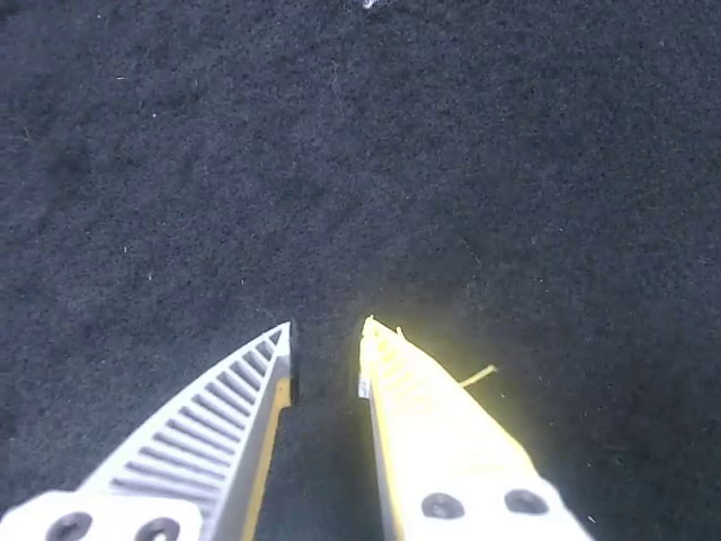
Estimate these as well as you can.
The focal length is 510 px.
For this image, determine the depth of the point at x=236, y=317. 17.1 centimetres.
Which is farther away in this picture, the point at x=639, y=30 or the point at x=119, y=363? The point at x=639, y=30.
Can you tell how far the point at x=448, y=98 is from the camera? 20.3 centimetres.
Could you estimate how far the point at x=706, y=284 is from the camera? 19.4 centimetres.
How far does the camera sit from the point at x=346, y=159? 19.1 centimetres.
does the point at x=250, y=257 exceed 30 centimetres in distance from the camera No.
